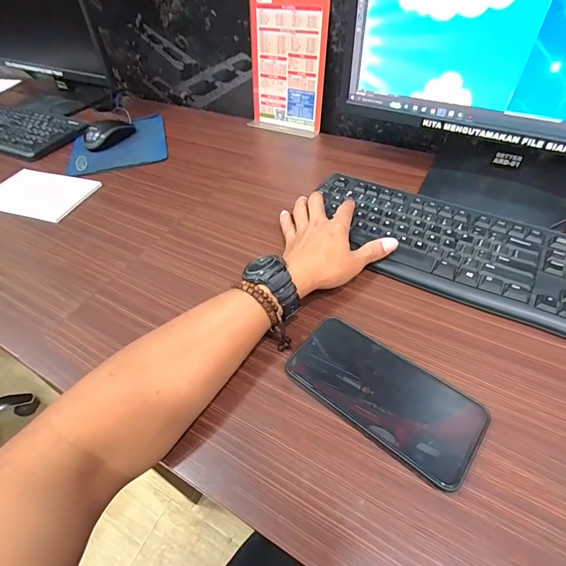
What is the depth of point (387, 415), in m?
0.293
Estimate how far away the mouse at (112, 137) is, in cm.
66.7
